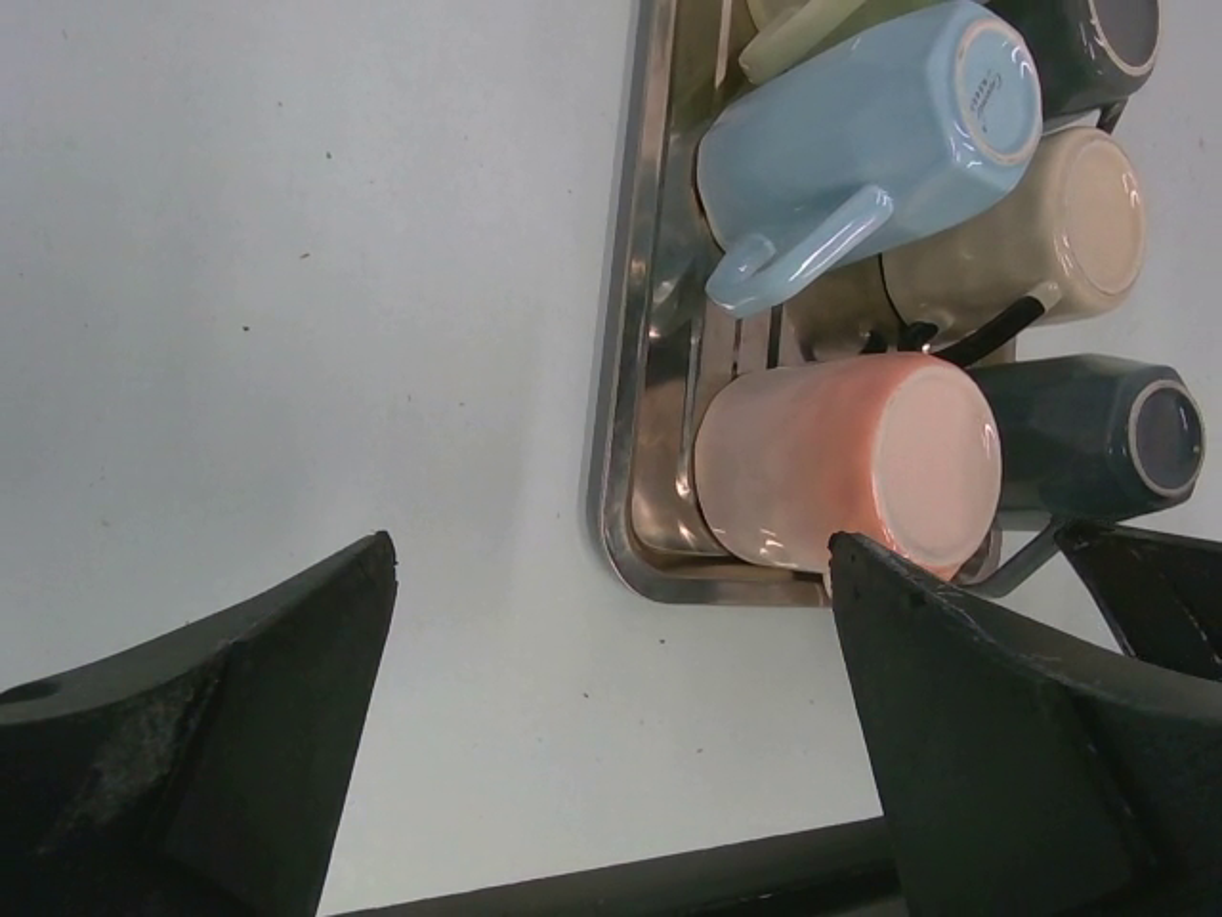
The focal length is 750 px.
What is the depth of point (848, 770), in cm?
37.1
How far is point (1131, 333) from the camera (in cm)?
51.2
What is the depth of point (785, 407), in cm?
27.7
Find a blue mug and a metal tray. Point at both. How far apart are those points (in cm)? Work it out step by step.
Blue mug: pixel (902, 132), depth ~ 24.1 cm
Metal tray: pixel (673, 348), depth ~ 31.2 cm
Difference in the image plane ~ 9.2 cm
Depth difference = 31.2 - 24.1 = 7.1 cm
Total distance = sqrt(difference in the image plane**2 + depth difference**2) = sqrt(9.2**2 + 7.1**2) = 11.6 cm
